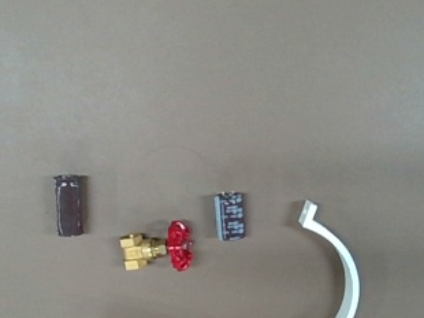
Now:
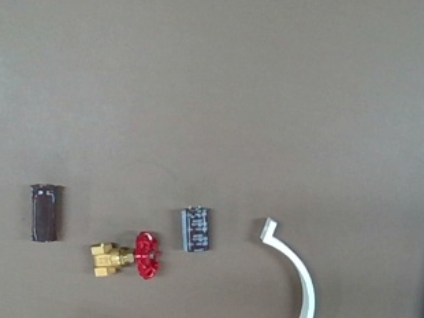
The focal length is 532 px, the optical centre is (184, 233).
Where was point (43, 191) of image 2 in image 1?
[66, 182]
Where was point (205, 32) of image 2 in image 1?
[233, 1]
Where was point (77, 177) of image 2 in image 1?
[101, 166]
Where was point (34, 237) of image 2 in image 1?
[60, 232]
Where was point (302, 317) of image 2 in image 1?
[346, 303]
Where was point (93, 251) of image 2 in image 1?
[123, 243]
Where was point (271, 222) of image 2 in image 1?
[311, 205]
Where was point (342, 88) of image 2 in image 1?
[384, 56]
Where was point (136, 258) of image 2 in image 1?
[168, 250]
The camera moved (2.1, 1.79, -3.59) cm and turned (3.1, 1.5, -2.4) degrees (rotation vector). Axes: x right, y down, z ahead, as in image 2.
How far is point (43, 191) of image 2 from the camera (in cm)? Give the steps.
In image 1: (66, 182)
Lens distortion: small
With the camera's turn undone = (66, 182) rotated by (-3.1, -1.5, 2.4) degrees = (53, 206)
Shift in y = 206 − 191 = 15 px
Pixels from centre = 206 − 233 = -27 px
Depth = (focal length × move down − pixels from centre × move ahead) ÷ shift = (532 × 1.79 − (-27) × (-3.59)) ÷ 15 = (952.28 − 96.93) ÷ 15 = 855.35 ÷ 15 = 57.0 cm
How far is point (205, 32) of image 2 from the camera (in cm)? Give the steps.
In image 1: (233, 1)
Lens distortion: small
With the camera's turn undone = (233, 1) rotated by (-3.1, -1.5, 2.4) degrees = (227, 37)
Shift in x = 227 − 205 = 22 px
Pixels from centre = 227 − 184 = 43 px
Depth = (focal length × move right − pixels from centre × move ahead) ÷ shift = (532 × 2.1 − 43 × (-3.59)) ÷ 22 = (1117.2 − (-154.37)) ÷ 22 = 1271.57 ÷ 22 = 57.8 cm
